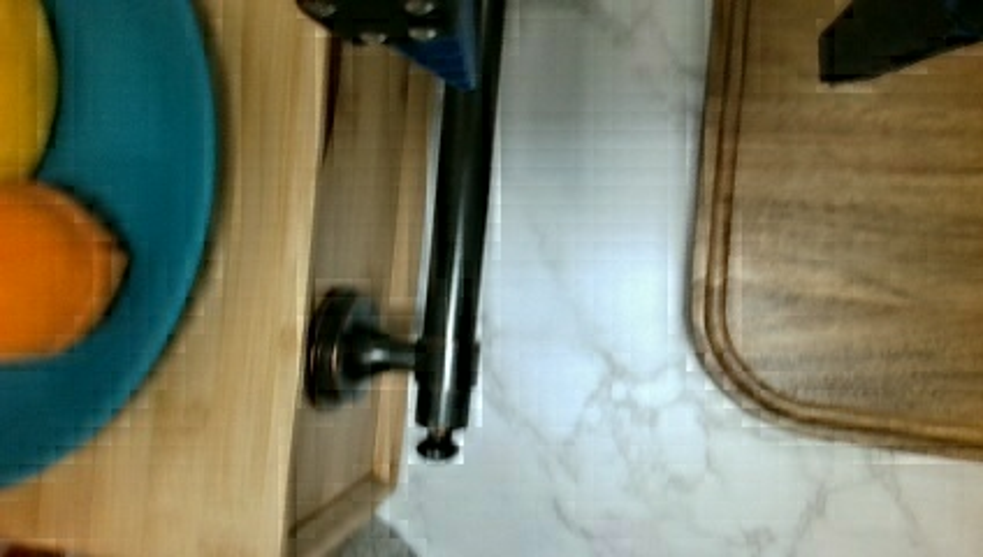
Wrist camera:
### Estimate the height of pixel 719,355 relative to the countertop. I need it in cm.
1.5 cm

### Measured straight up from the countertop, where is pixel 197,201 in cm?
15.2 cm

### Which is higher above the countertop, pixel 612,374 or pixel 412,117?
Pixel 412,117

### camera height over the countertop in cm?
35.3 cm

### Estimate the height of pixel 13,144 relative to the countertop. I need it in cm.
16.1 cm

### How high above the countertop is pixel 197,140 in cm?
15.1 cm

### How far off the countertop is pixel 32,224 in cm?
17.5 cm

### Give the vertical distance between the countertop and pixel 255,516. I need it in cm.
12.8 cm

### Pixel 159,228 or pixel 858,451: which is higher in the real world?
Pixel 159,228

